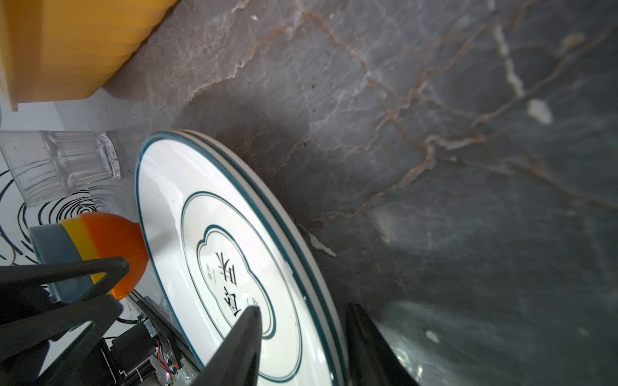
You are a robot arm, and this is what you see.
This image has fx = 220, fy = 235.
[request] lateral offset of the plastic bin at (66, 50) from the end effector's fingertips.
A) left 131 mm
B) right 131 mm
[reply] A
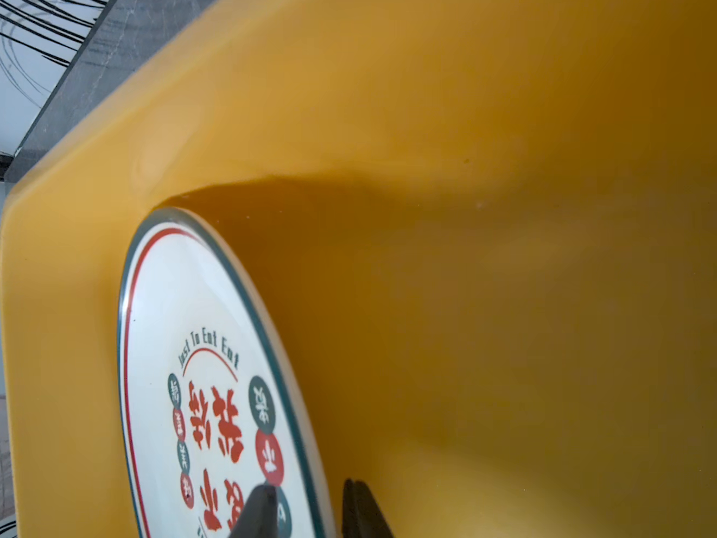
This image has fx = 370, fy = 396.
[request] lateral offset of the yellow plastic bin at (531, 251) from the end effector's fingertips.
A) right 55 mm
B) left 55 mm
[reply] A
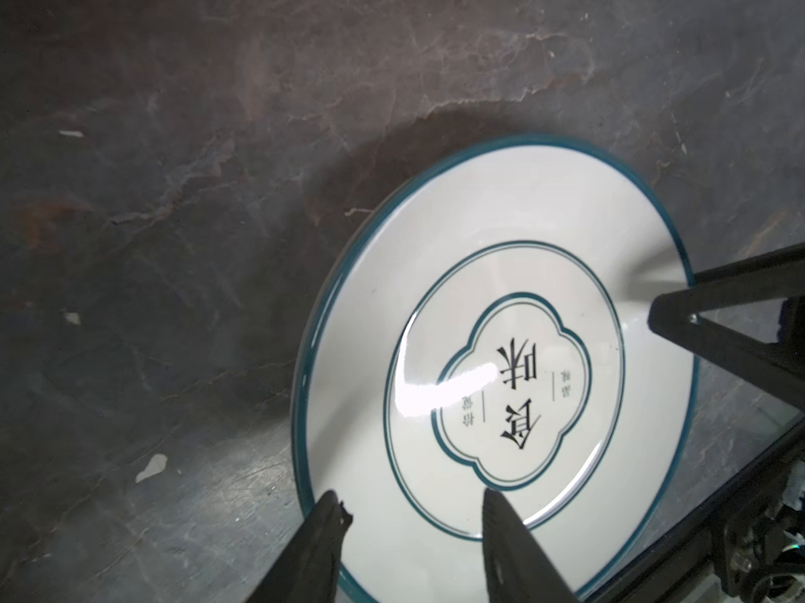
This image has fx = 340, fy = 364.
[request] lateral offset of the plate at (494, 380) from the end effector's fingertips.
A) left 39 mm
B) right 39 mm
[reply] B
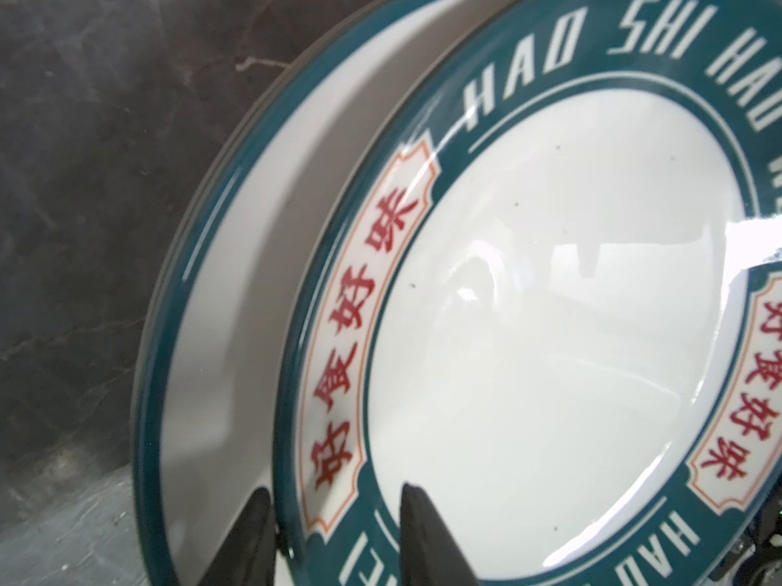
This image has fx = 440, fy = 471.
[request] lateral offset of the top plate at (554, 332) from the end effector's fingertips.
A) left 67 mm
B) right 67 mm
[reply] B
